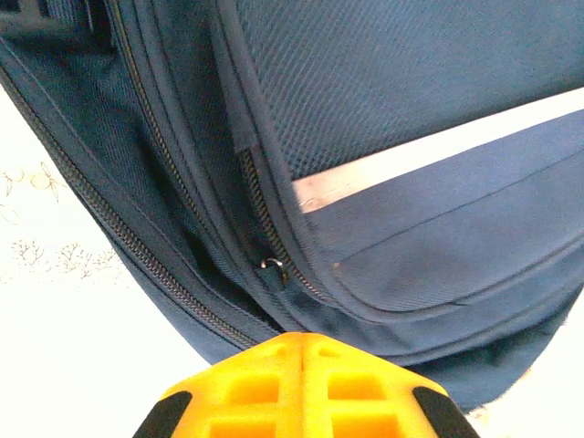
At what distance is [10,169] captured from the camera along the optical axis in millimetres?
142

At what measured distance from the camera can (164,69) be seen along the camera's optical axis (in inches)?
3.85

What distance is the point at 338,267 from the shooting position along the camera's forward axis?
0.375ft

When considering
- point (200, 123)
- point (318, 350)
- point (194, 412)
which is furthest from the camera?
point (200, 123)

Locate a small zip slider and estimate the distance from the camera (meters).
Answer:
(271, 262), 0.119 meters

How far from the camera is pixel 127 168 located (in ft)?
0.373

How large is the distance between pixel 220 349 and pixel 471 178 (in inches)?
4.63

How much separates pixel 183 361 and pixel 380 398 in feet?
0.480

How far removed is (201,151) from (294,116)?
0.099 ft

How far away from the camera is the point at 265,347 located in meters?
0.082

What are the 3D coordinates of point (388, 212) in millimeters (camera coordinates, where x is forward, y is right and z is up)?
(118, 31, 2)

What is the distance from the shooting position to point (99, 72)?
0.112 m

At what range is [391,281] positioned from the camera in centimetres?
12.7

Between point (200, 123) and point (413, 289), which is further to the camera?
point (413, 289)

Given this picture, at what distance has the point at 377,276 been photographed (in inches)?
4.85

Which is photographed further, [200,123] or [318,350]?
[200,123]

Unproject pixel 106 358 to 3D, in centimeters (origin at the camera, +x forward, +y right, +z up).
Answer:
(16.6, -8.9, -6.5)

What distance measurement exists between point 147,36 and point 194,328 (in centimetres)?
9.9
